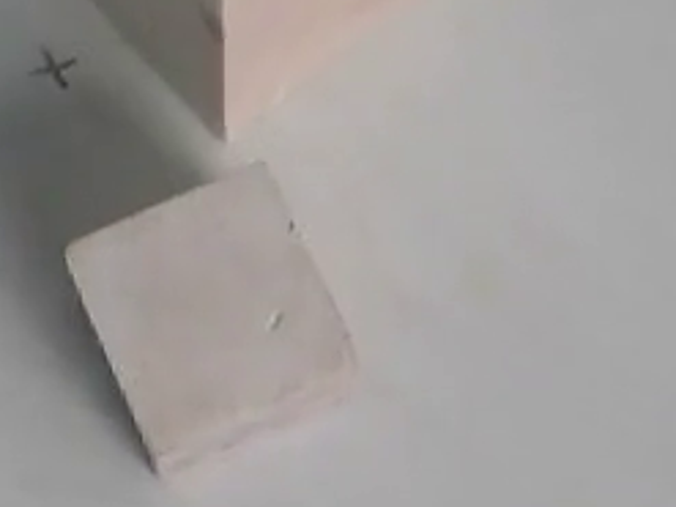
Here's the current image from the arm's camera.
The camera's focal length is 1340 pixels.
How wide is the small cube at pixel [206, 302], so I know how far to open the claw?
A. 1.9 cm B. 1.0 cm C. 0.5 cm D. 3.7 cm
D. 3.7 cm
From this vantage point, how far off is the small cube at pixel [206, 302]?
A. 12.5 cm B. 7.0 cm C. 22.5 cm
C. 22.5 cm
